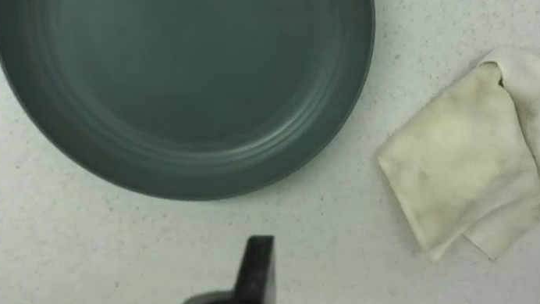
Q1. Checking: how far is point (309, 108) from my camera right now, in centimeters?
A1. Somewhere near 45.2 centimeters.

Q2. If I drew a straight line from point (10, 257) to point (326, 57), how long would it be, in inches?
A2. Approximately 12.4 inches.

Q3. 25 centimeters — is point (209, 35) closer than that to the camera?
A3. No

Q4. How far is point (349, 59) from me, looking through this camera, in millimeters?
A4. 432 millimeters from the camera.

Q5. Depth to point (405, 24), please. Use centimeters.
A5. Looks like 44.1 centimeters.

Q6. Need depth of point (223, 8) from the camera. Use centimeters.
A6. About 42.5 centimeters from the camera.

